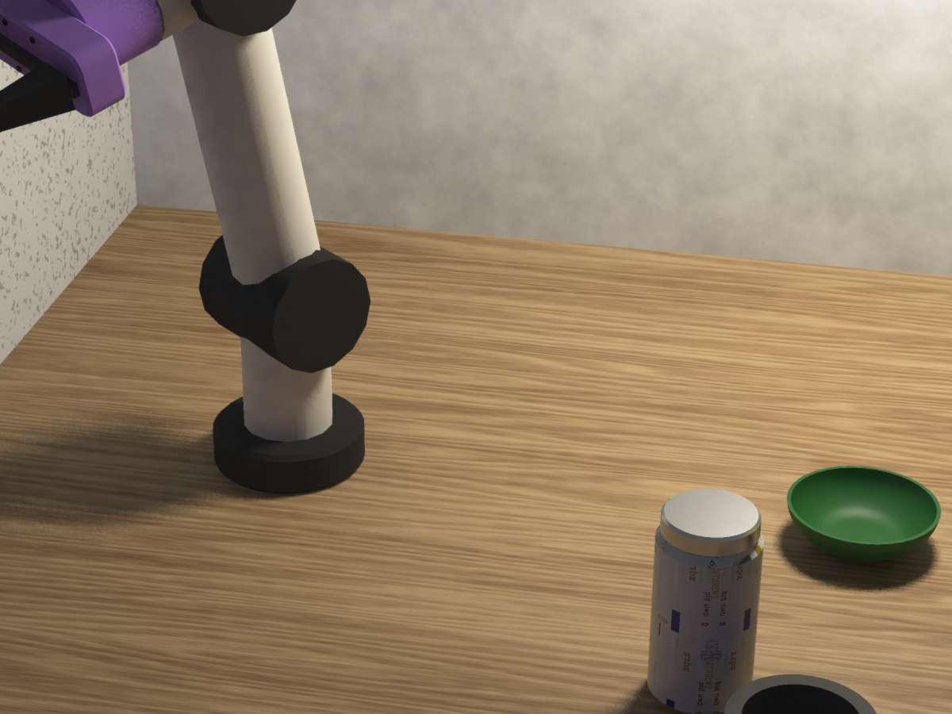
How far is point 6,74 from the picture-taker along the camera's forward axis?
185.3 cm

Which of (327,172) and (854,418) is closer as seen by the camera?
(854,418)

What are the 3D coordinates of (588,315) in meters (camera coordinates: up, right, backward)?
(0.038, 0.103, -1.999)

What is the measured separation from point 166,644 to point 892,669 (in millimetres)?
505

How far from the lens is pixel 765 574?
5.288 ft

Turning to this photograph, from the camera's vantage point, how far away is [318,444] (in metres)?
1.709

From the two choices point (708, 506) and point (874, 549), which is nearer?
point (708, 506)

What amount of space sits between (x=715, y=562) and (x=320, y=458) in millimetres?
412

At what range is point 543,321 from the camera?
198.6cm

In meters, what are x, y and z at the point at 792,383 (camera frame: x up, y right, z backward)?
(-0.023, 0.274, -1.883)

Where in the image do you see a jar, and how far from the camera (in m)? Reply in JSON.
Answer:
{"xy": [704, 600], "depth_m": 1.407}

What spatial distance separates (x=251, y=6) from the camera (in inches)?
59.74

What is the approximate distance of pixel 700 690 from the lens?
1.440 meters

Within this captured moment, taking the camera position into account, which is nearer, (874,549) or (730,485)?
(874,549)

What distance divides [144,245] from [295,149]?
551 mm

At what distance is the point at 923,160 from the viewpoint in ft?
6.678

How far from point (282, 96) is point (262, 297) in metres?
0.156

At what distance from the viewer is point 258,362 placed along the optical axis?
5.538ft
